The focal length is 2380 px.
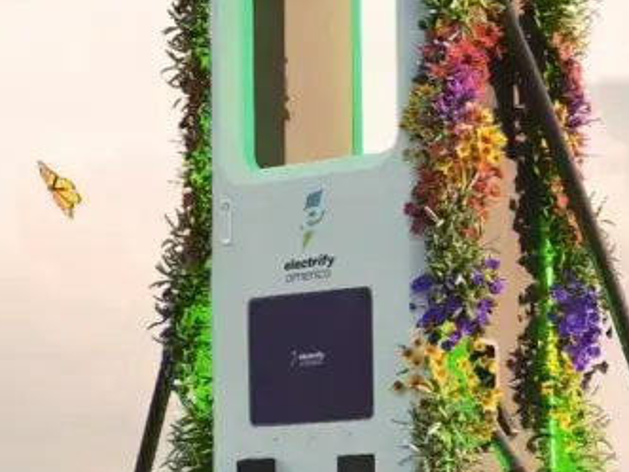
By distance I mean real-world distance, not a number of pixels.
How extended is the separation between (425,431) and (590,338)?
27.0 inches

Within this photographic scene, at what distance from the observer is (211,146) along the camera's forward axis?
7.62 meters

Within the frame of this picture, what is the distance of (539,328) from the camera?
721 centimetres

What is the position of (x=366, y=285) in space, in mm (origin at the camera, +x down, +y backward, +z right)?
(146, -7102, 153)

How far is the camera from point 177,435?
7644mm

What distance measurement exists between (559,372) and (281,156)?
3.67 ft

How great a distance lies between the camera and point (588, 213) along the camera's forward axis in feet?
23.1

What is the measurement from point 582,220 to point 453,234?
0.39 meters

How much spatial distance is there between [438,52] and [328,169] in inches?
20.1

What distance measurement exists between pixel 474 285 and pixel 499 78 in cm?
68

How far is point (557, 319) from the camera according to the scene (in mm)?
7249

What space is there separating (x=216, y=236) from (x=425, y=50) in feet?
3.07

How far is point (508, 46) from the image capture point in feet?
23.7

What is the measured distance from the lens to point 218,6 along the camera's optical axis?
300 inches

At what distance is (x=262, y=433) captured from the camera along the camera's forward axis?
24.0 ft

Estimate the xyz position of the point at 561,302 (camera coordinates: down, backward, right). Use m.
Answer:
(0.20, -7.27, 0.74)

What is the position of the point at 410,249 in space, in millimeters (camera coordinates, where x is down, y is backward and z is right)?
(39, -7010, 277)

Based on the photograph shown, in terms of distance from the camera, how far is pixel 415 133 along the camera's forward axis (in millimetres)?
7026
